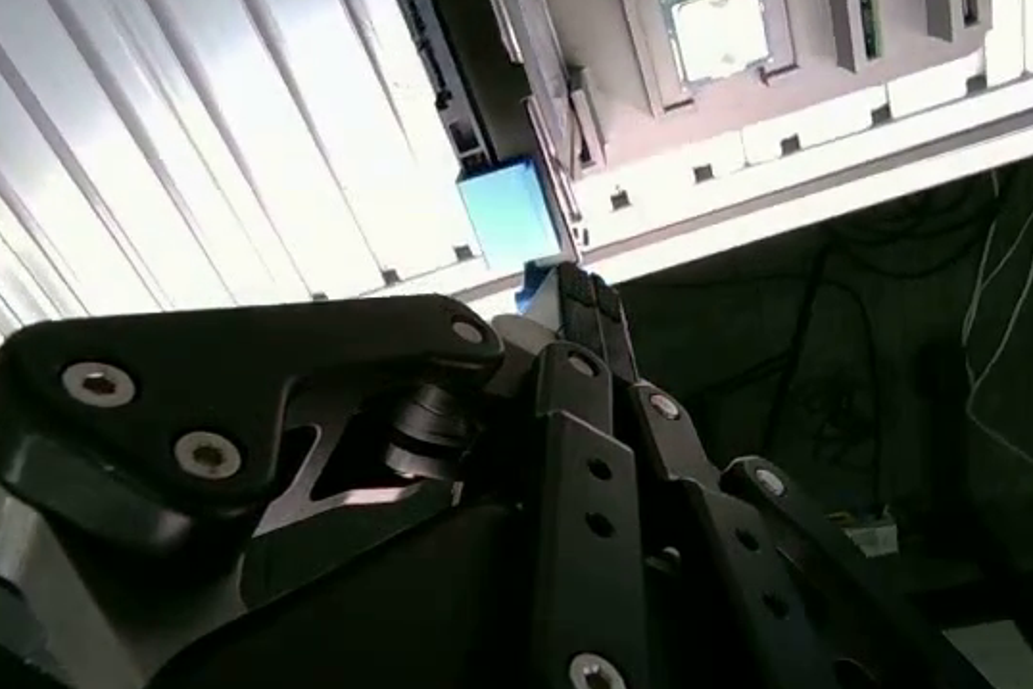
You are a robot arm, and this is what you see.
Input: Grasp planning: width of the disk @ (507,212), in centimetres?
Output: 2.1 centimetres
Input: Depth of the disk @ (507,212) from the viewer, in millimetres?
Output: 197 millimetres
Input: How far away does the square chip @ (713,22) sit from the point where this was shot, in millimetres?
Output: 299 millimetres
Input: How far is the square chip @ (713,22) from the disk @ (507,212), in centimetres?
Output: 16.1 centimetres
